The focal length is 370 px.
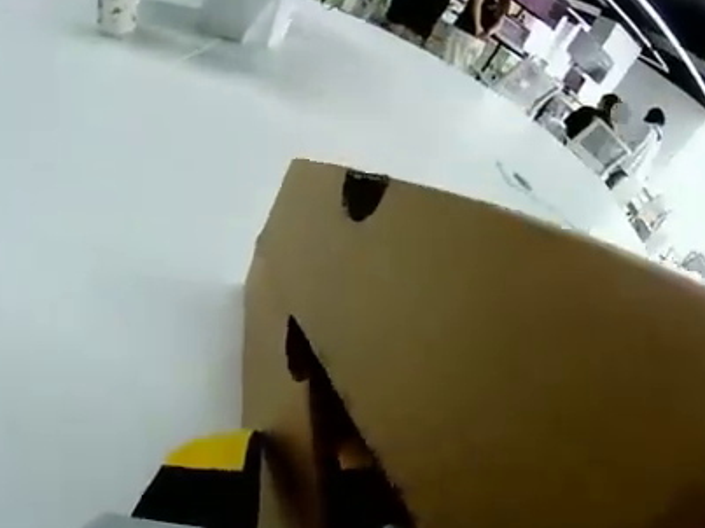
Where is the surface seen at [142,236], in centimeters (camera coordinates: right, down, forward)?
(-12.3, -1.7, 19.3)

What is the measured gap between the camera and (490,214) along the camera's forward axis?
0.185 feet

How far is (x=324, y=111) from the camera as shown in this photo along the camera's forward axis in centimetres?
38.6

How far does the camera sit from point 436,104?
0.590 meters

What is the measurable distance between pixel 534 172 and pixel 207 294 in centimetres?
63.6

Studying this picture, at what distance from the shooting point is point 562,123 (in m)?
2.842

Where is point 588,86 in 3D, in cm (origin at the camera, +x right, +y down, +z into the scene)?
(279.0, -197.8, 322.7)

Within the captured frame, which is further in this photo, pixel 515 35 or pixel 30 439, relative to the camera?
pixel 515 35

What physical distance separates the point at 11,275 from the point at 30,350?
0.049 metres

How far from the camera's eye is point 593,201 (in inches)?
30.55

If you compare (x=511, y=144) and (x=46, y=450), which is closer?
(x=46, y=450)

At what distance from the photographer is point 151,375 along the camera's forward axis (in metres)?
0.151

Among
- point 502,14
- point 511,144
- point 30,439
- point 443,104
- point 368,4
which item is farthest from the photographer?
point 368,4

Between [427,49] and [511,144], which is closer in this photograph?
[511,144]

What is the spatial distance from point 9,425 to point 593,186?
1229 mm

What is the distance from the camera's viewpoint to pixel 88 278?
0.161 meters

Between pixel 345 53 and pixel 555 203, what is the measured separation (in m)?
0.447

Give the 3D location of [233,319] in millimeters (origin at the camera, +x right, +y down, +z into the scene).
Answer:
(-64, 30, 190)

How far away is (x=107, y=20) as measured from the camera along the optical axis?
30.6cm

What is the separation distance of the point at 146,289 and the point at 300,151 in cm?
19.1

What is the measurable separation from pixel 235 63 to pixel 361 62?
0.269 m

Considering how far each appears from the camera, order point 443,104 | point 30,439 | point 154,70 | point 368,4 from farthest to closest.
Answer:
point 368,4 → point 443,104 → point 154,70 → point 30,439

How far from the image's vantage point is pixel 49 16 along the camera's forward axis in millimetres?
312
